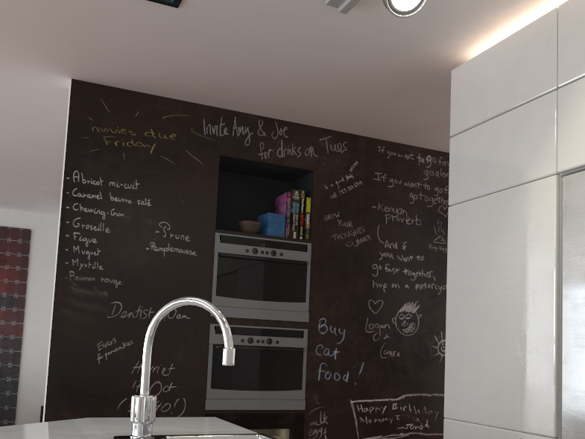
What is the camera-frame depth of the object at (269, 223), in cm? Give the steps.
Edges: (257, 218), (285, 218)
Actual size parallel to the image plane ≈ 16.3 cm
Size in the image = 285 − 257 = 28 px
Focal length ≈ 660 px
Depth = focal length × actual size / size in the image = 660 × 16.3 / 28 = 384.2 cm
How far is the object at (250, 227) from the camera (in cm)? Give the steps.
Edges: (238, 224), (261, 226)
Actual size parallel to the image plane ≈ 13.0 cm
Size in the image = √((261 − 238)² + (226 − 224)²) = 23 px
Depth = focal length × actual size / size in the image = 660 × 13.0 / 23 = 373.0 cm
